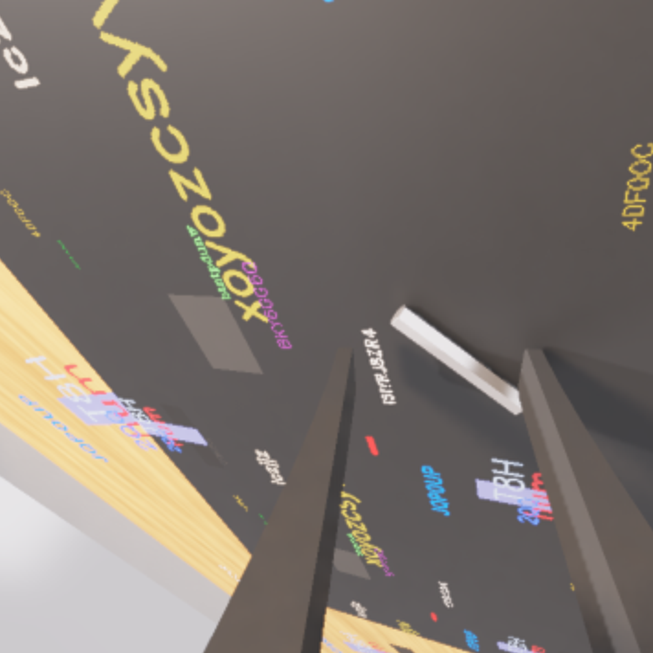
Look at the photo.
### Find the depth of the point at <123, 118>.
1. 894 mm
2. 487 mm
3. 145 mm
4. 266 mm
3

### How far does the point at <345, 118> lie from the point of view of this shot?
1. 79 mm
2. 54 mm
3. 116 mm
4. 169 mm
3

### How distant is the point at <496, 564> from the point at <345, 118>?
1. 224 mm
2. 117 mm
1

